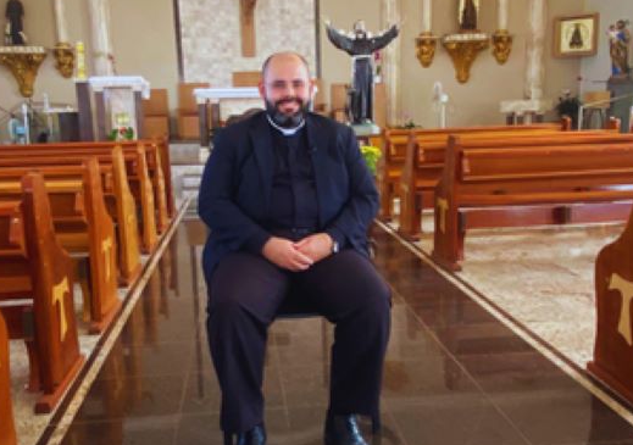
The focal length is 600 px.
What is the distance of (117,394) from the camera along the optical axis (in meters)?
2.53

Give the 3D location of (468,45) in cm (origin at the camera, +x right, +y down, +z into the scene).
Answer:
(306, -358, 1250)

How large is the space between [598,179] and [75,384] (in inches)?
143

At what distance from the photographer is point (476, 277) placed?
13.5 ft

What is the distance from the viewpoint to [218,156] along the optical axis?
224 centimetres

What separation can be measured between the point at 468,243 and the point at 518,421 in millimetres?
2771

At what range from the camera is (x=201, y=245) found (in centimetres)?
517

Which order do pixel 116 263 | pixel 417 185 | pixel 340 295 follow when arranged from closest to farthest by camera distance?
pixel 340 295, pixel 116 263, pixel 417 185

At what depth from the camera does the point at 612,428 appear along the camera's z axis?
7.53ft

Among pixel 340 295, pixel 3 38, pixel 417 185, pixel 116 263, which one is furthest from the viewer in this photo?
pixel 3 38

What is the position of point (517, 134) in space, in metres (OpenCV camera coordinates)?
(1.85, -0.81, 5.76)

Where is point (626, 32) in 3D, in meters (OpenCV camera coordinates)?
(5.53, -3.43, 11.38)

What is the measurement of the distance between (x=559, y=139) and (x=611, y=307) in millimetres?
2400

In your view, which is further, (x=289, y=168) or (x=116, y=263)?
(x=116, y=263)

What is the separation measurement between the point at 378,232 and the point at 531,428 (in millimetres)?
3342

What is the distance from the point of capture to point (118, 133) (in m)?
7.59

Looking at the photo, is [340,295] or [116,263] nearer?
[340,295]

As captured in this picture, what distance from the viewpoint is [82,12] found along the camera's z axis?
11.4 m

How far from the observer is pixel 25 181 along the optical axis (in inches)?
87.6

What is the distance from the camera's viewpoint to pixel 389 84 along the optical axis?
12.3m

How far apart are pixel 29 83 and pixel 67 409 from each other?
1065 centimetres

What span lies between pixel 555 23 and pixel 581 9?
2.39ft

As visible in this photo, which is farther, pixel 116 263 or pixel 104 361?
pixel 116 263
